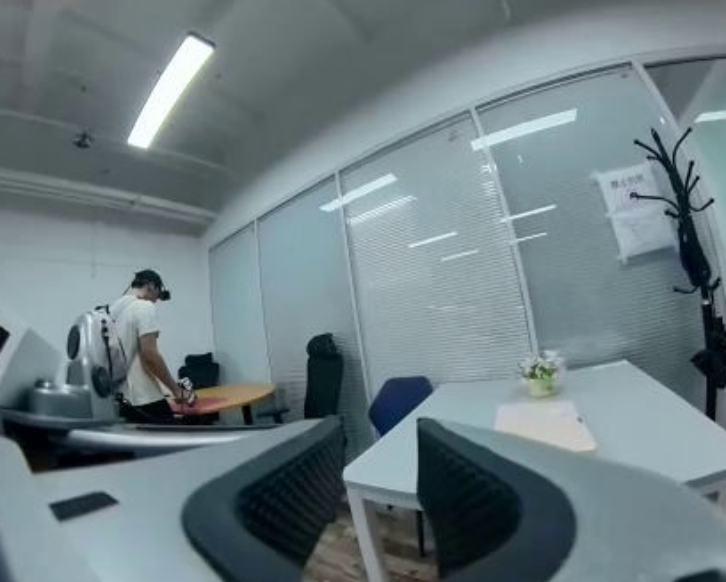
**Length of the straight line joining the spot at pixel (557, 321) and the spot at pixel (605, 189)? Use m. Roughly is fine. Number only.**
0.7

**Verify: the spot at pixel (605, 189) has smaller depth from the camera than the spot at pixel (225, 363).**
Yes

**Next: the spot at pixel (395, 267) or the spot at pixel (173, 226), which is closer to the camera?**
spot at pixel (395, 267)

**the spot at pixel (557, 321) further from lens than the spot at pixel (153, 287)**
No

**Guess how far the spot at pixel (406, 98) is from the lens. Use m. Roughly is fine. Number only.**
1.7

